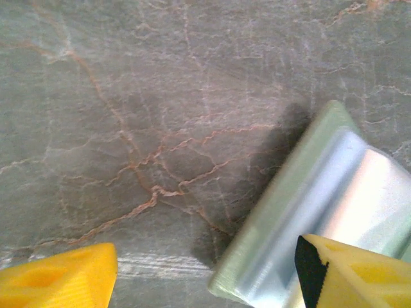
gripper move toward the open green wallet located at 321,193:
Right 5.5 centimeters, then up 0.3 centimeters, then forward 3.2 centimeters
